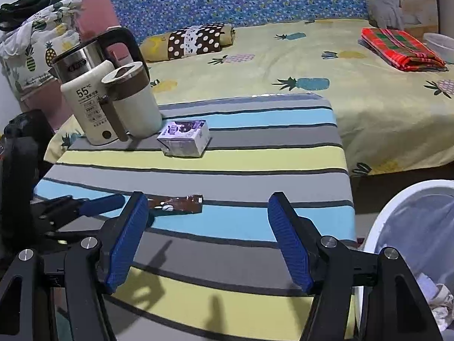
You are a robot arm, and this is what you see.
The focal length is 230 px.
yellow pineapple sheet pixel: x=361, y=100
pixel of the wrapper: x=176, y=203
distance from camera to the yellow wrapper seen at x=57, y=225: yellow wrapper not visible
